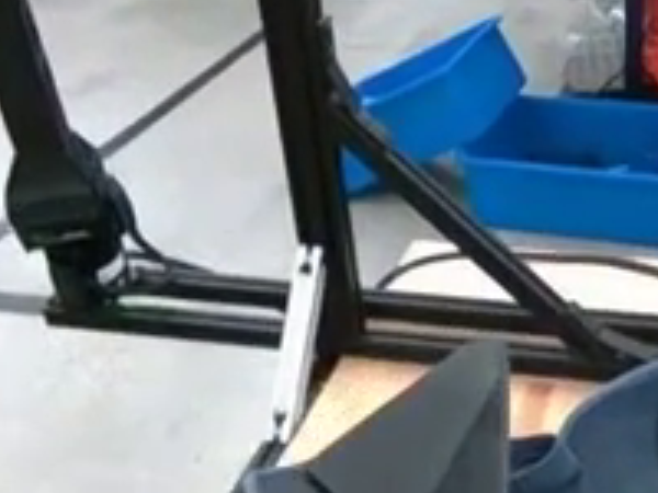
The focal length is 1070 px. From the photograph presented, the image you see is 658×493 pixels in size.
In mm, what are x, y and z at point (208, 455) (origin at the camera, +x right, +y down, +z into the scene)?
(-218, 404, 2179)

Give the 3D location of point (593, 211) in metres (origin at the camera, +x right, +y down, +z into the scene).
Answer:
(0.632, -0.082, 2.472)

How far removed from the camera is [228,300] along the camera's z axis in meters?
1.01

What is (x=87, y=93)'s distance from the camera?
3.75 metres

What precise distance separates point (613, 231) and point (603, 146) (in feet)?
1.06

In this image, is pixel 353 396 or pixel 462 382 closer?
pixel 462 382

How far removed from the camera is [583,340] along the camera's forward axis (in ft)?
2.74

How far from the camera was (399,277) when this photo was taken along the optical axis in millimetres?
1003

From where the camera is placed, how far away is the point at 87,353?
8.372 ft

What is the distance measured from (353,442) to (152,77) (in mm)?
3835

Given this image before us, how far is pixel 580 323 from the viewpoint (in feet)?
2.74

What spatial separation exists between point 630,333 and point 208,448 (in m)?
1.45

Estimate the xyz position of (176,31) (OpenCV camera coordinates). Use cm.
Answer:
(-55.4, -81.9, 419.2)

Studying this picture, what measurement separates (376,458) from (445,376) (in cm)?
1.8

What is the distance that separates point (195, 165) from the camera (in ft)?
10.43

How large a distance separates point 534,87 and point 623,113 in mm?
544

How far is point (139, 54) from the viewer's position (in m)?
4.03

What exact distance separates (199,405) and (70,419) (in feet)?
0.86

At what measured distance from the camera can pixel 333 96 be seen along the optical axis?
2.660 feet
